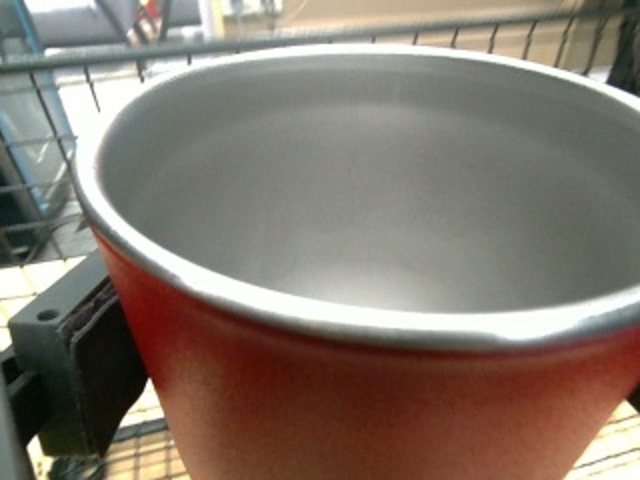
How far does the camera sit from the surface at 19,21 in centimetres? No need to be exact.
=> 130 cm
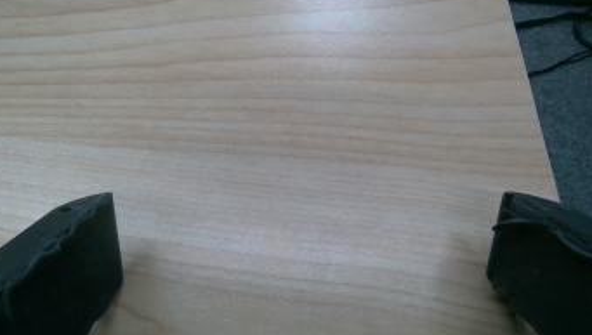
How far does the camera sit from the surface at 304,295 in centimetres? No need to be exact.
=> 9 cm
